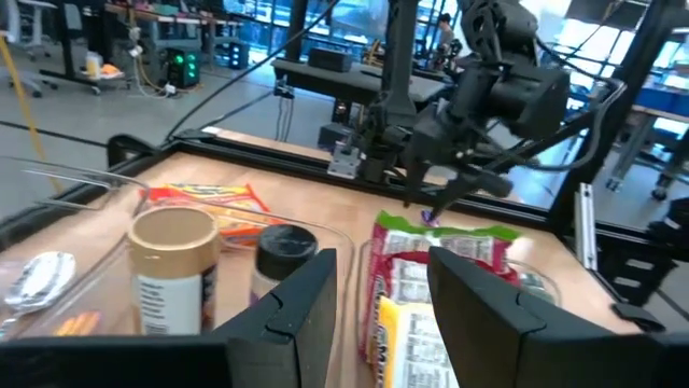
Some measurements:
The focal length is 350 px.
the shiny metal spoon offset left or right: Left: 0.268 m.
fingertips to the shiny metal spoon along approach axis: 0.148 m.
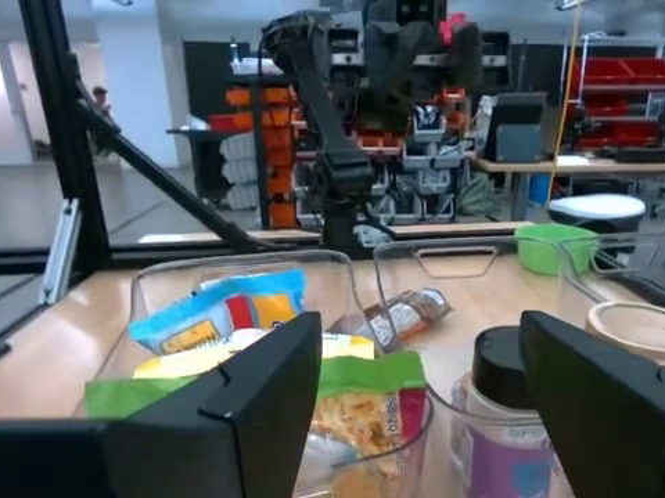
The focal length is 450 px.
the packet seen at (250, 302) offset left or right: Left: 0.096 m.
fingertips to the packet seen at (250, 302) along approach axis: 0.175 m.
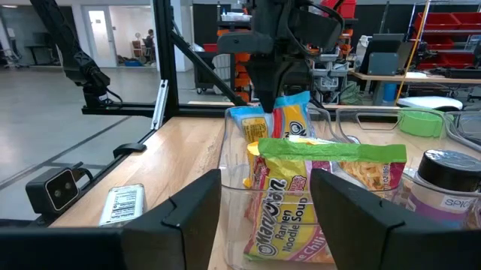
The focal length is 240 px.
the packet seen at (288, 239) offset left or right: Right: 0.030 m.
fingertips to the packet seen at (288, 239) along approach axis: 0.073 m.
